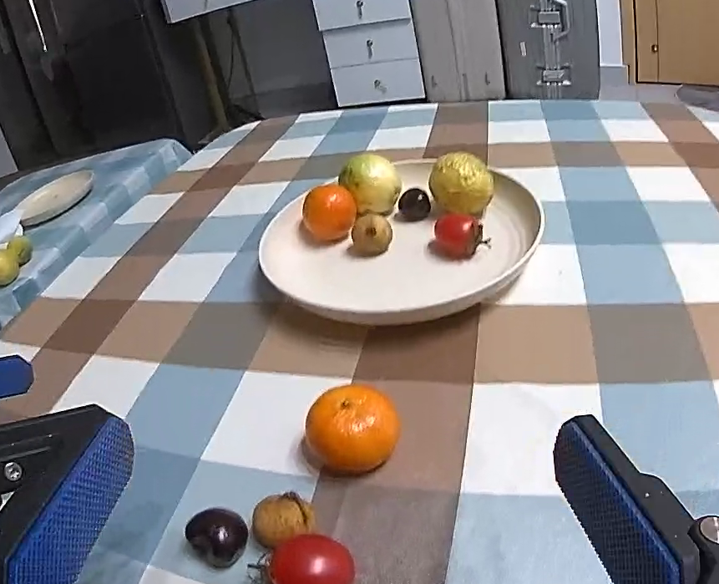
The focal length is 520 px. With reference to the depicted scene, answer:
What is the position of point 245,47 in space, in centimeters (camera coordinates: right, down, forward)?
(-54.3, -117.9, 223.2)

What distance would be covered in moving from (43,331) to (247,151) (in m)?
0.35

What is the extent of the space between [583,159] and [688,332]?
0.801 ft

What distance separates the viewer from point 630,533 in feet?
0.24

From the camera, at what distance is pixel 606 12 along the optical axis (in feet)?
6.02

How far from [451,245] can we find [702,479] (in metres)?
0.22

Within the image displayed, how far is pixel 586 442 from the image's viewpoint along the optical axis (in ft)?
0.32

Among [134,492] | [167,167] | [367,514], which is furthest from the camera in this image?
[167,167]

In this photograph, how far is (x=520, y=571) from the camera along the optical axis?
175 mm

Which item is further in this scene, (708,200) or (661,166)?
(661,166)

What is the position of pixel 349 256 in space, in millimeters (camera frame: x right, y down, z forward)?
(-7, -25, 374)

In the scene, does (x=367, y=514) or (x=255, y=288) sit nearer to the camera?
(x=367, y=514)

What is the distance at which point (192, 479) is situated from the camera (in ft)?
0.78

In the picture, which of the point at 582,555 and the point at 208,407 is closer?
the point at 582,555

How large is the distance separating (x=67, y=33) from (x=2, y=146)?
3.529ft

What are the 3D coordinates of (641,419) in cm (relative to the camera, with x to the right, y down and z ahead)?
(13.7, 6.3, 21.7)

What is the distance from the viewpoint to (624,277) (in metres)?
0.30

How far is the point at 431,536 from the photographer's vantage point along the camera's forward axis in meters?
0.20

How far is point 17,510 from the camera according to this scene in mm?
68

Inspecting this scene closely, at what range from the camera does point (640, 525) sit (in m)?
0.07

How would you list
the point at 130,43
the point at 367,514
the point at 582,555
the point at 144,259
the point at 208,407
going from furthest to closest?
the point at 130,43, the point at 144,259, the point at 208,407, the point at 367,514, the point at 582,555

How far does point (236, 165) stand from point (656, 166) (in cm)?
46.1

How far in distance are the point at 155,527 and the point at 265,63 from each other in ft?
7.90
